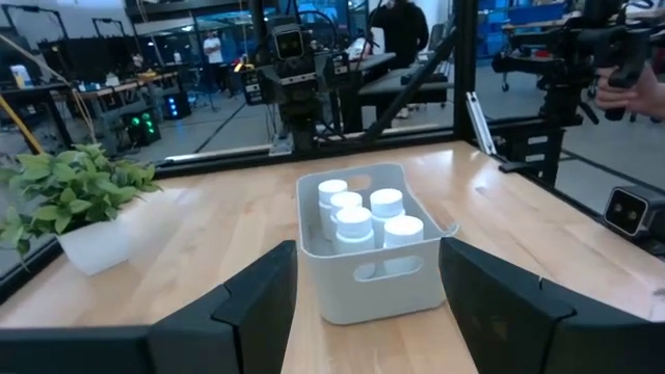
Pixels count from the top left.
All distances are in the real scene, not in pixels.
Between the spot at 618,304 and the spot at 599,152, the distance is 3128 mm.
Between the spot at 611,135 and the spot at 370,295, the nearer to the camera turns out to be the spot at 370,295.
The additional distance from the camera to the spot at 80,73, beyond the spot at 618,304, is 3259 mm.
